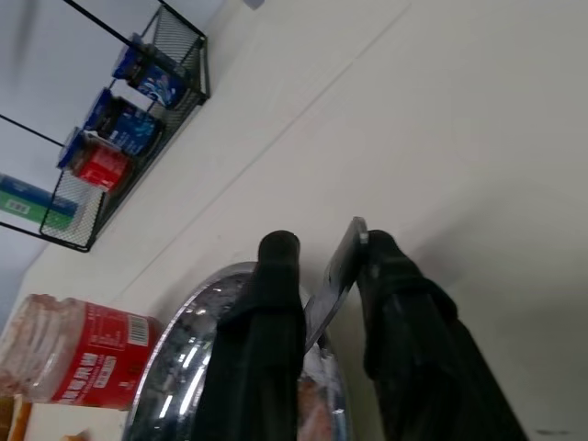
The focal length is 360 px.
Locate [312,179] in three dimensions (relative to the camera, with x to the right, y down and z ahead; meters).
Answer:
(0.012, -0.022, 0.196)

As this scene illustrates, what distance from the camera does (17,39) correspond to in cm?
51.7

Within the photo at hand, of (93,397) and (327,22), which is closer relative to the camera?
(93,397)

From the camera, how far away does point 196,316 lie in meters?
0.19

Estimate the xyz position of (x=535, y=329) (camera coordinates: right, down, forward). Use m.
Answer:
(0.063, 0.028, 0.093)

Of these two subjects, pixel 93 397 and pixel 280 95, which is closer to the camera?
pixel 93 397

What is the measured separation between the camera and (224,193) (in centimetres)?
27.1

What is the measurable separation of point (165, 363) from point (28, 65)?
57.6 centimetres

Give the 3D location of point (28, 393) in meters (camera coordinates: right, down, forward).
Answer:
(-0.141, 0.093, 0.192)

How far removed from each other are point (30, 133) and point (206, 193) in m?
0.52

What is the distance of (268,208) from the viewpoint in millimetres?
218

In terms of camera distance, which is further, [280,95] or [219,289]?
[280,95]

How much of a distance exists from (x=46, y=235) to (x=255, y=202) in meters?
0.40

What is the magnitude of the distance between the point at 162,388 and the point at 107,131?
35.0 cm

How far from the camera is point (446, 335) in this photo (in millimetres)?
61

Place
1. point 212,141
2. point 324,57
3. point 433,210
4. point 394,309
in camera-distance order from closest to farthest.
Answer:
point 394,309, point 433,210, point 324,57, point 212,141

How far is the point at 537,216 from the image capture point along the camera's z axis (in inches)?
4.09

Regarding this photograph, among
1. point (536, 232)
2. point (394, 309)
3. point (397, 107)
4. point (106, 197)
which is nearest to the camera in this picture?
point (394, 309)

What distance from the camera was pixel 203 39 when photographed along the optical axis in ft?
1.63

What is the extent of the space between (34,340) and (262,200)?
0.15 meters

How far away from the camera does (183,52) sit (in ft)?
1.52

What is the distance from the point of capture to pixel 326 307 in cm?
9.9

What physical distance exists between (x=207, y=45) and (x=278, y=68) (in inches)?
9.54
